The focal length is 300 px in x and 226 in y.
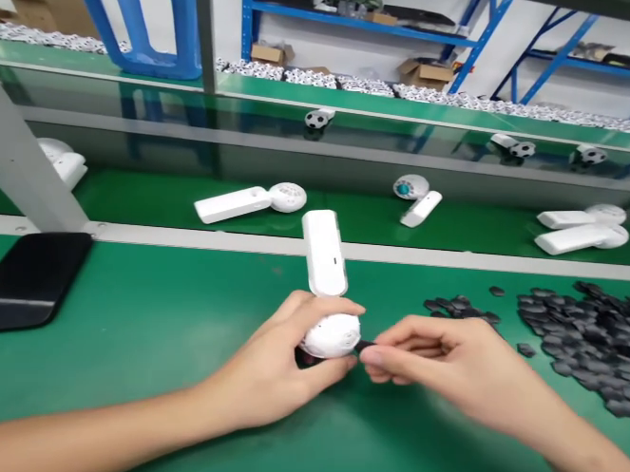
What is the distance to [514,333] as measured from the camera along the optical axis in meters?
0.387

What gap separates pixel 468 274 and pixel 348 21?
104.24 inches

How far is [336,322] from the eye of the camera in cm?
26.4

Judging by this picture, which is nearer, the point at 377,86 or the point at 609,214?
the point at 609,214

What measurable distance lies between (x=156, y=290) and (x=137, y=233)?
0.117 meters

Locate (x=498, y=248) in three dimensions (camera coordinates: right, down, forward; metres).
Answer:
(0.332, 0.029, 0.544)

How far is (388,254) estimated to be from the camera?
0.490 m

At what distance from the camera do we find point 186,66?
2.918 feet

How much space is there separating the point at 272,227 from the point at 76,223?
26.7cm

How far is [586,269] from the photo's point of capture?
0.509 m

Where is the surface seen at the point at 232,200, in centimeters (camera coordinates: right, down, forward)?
(-12.5, -7.1, 44.2)

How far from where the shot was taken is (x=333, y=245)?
0.285 metres

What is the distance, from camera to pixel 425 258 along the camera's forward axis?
1.598ft

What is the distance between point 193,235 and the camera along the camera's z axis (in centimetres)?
39.9

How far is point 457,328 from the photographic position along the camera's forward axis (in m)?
0.231

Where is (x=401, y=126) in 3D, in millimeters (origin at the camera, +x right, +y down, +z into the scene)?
(792, -1337, 2597)

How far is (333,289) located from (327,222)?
0.269 feet

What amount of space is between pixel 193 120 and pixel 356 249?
91.3 centimetres

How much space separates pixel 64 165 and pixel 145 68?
0.793 m
